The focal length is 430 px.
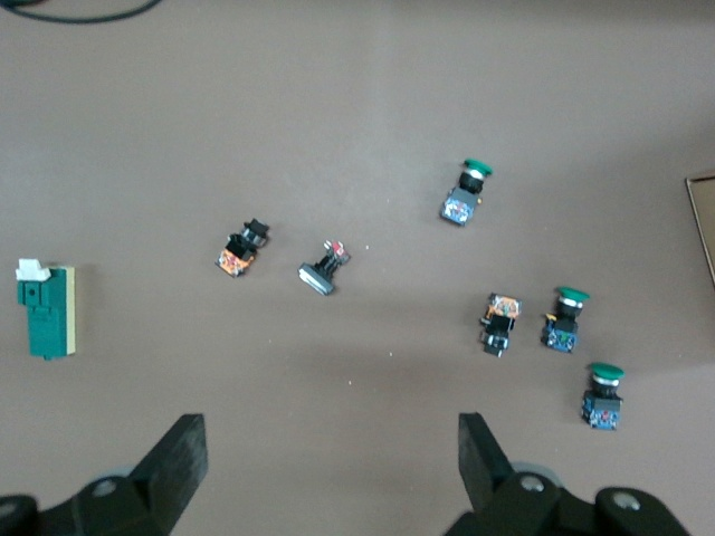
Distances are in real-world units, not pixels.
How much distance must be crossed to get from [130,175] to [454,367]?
50.4 cm

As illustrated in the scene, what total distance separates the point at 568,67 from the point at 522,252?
239mm

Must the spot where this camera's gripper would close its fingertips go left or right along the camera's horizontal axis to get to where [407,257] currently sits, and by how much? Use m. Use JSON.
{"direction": "right", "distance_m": 0.071}

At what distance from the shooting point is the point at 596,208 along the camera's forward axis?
548 mm

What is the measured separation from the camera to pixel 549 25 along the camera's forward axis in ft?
1.760

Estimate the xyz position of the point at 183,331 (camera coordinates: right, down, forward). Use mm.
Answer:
(-242, 85, 590)

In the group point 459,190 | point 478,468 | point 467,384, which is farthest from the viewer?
point 467,384

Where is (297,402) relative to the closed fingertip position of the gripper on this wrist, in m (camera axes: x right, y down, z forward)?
(-0.075, 0.122, 0.425)

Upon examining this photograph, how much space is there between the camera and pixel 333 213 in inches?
22.32

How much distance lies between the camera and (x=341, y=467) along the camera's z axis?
592mm

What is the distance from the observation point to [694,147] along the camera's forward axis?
1.758 feet

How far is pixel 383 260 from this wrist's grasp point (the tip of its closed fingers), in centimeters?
41.2

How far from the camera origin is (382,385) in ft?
1.904

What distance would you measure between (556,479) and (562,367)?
0.153 meters

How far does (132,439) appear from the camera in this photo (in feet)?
1.989

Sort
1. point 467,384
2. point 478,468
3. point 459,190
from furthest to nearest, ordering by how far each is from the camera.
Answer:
point 467,384 → point 459,190 → point 478,468

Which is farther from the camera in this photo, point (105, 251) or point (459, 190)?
point (105, 251)

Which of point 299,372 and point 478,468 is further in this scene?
point 299,372

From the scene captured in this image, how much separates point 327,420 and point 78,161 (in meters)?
0.488

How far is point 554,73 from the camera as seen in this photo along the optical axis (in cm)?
54.0

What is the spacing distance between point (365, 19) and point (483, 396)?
51.4 centimetres

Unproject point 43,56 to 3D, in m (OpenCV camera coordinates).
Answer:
(-0.425, -0.285, 0.574)

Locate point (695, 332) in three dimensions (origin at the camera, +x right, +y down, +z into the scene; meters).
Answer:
(0.431, 0.081, 0.552)

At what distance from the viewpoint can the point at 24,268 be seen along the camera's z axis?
0.545 meters

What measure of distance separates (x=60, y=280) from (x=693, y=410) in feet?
2.780

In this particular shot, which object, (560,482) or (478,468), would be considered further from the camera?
(560,482)

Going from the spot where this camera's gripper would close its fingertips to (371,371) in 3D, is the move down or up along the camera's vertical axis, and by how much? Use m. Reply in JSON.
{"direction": "down", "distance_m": 0.077}
